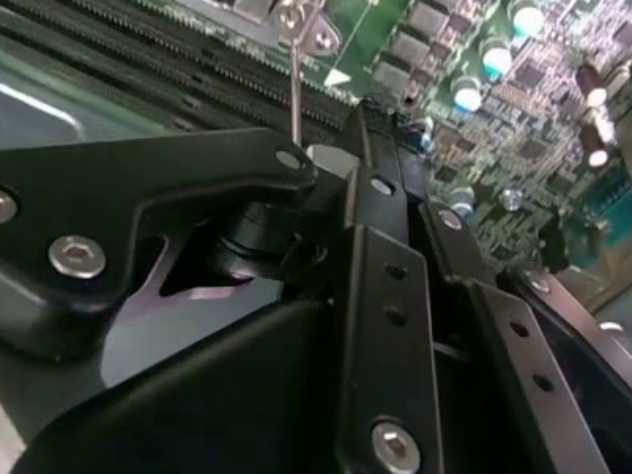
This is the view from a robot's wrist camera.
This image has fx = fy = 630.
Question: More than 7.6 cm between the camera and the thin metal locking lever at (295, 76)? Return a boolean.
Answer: True

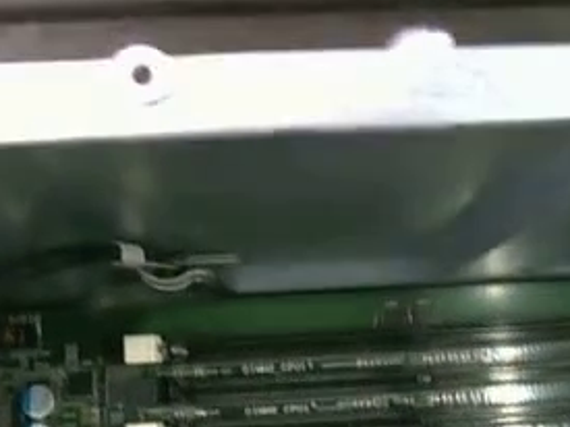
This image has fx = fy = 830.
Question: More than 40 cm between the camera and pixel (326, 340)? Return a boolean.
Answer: False

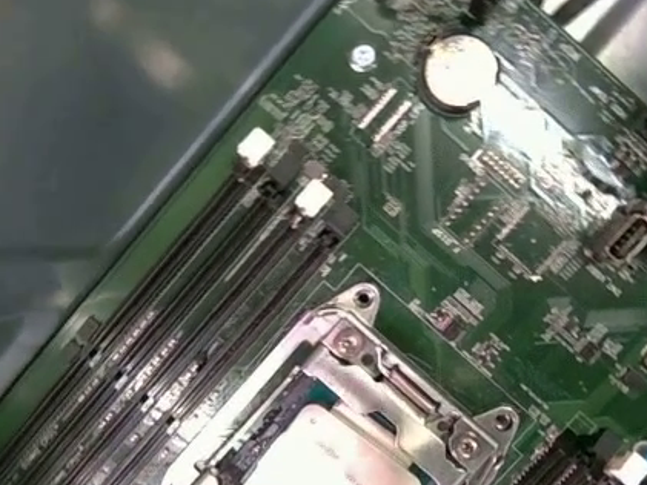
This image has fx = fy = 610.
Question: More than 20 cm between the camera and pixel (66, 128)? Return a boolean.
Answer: False

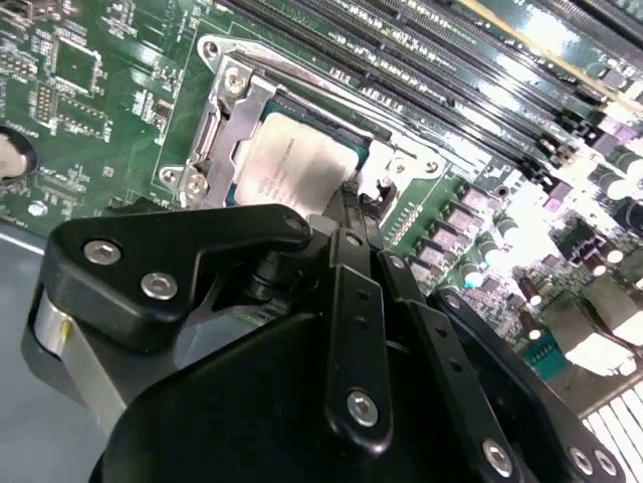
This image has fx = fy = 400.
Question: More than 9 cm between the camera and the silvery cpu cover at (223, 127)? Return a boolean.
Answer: True

